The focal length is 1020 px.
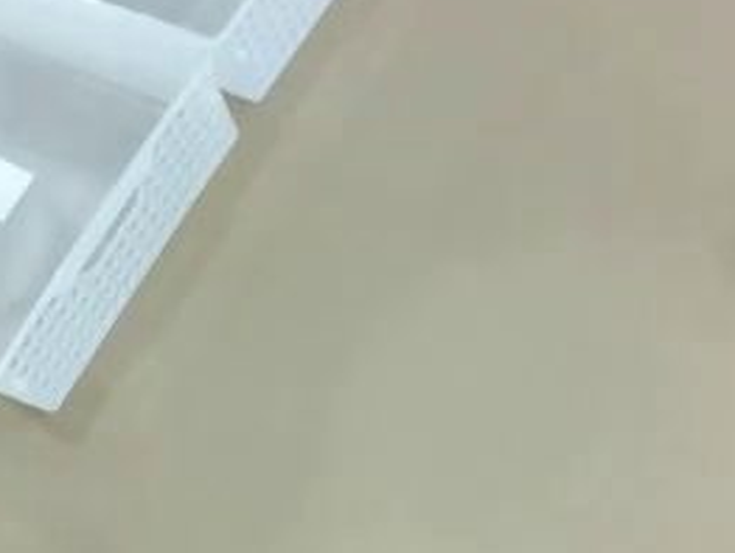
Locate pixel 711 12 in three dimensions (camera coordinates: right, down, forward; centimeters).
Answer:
(19.4, -15.2, 54.6)

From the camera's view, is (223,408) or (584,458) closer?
(584,458)

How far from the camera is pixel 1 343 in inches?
22.30

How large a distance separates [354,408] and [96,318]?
0.15 m

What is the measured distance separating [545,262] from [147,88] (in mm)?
262

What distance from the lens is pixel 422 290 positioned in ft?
1.70

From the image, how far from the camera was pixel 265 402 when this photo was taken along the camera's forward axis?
0.51 m

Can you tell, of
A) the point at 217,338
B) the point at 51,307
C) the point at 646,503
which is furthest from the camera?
the point at 217,338

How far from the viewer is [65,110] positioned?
629 mm

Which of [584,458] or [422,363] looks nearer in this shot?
[584,458]

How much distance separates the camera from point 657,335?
1.566 feet

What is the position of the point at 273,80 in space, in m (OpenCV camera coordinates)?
(-0.054, -0.117, 0.595)

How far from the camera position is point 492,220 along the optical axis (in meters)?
0.52

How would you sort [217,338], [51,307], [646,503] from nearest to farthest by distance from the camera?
1. [646,503]
2. [51,307]
3. [217,338]

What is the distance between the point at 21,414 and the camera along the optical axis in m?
0.55

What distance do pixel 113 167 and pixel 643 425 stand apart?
1.115 feet

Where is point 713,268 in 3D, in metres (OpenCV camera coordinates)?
(0.171, -0.007, 0.485)

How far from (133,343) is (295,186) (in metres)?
0.12

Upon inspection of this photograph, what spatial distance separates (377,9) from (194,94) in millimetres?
140

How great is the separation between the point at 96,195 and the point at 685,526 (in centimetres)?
37.8

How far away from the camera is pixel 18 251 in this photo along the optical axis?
591 millimetres

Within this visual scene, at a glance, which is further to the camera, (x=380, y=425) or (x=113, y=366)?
(x=113, y=366)

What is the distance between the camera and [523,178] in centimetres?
53.0
